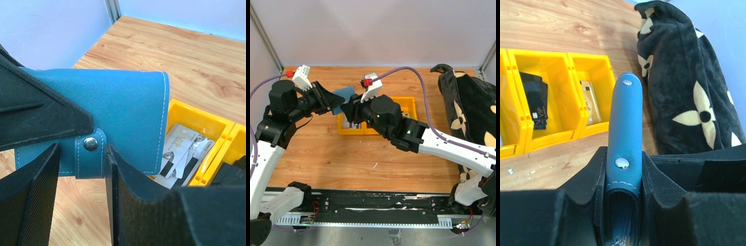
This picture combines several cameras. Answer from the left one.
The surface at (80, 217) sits 17.8 inches from the camera.
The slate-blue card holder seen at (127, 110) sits 5.8 inches from the camera.
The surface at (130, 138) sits 6.0 inches from the camera.
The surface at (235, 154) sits 18.0 inches from the camera.
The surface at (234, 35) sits 24.4 inches from the camera.
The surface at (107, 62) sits 26.5 inches from the camera.
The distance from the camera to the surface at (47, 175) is 4.0 inches.
